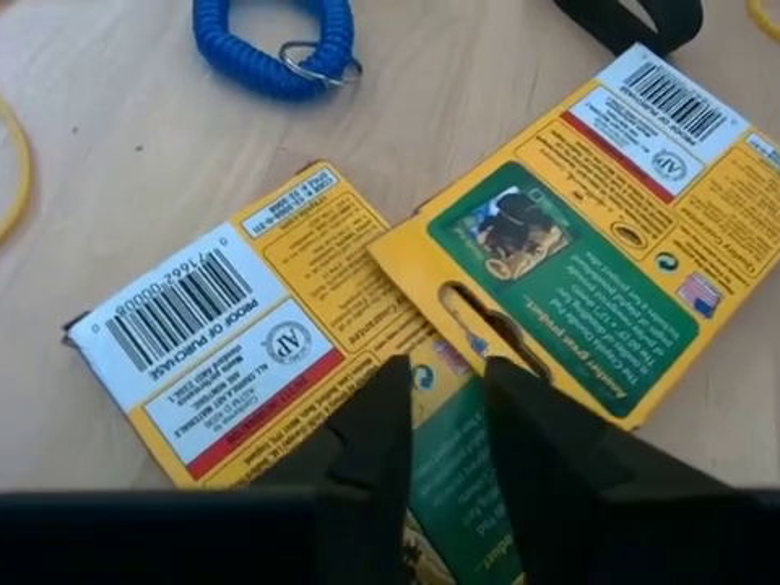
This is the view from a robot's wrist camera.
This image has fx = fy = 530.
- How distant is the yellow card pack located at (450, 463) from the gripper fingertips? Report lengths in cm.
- 1.6 cm
